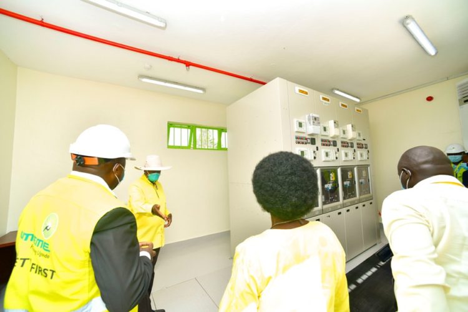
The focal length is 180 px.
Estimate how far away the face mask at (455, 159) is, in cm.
280.0
